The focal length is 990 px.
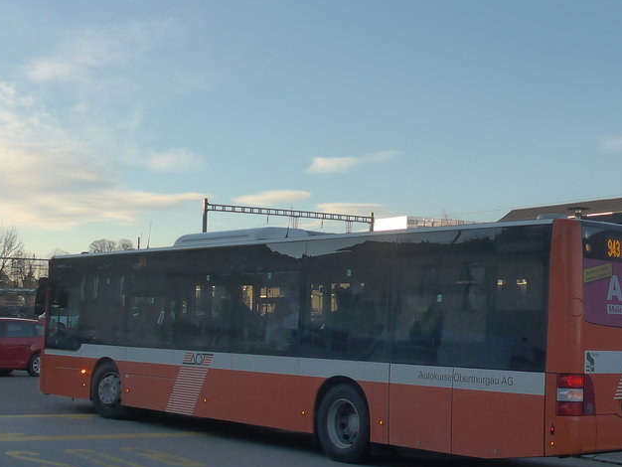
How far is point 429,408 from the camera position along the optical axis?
36.7 feet

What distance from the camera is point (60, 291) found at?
18.2 m

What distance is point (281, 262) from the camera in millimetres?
13856

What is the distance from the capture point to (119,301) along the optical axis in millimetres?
16814

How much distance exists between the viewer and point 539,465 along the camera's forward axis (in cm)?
1260

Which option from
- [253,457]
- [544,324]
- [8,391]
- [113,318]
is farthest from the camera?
[8,391]

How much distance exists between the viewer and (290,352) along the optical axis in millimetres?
13394

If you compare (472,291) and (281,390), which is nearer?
(472,291)

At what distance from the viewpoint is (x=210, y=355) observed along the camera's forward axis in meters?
14.8

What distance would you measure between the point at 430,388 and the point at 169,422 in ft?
23.1

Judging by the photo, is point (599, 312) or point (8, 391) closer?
point (599, 312)

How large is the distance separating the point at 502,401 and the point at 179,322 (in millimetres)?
6565

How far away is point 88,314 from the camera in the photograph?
57.3 feet

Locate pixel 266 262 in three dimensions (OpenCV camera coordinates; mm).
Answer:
(-619, 422, 14111)

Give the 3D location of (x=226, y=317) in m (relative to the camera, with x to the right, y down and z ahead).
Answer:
(-1.24, 1.24, 14.61)

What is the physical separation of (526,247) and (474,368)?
4.78 feet

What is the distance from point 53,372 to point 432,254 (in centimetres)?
933

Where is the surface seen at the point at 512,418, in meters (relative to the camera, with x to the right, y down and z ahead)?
(2.12, 1.96, 10.22)

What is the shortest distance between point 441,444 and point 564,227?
111 inches

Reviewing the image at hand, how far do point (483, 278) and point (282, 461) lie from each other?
362cm

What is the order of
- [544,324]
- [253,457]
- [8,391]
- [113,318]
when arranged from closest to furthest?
1. [544,324]
2. [253,457]
3. [113,318]
4. [8,391]

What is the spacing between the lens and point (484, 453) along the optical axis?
10493 mm
